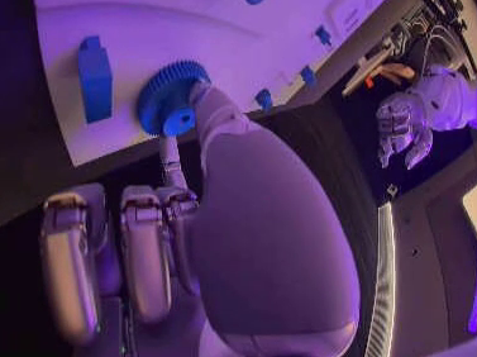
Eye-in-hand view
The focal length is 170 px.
Query: Give me the depth of the blue block. [mm] No need to be exact. Leave out the unit.
Result: 52
Query: how long is the blue block
[mm] No need to be exact. Leave out the unit.
Result: 31
Query: Distance of the gear from the lens, in mm? No need to be exact. Leave out the unit.
Result: 112
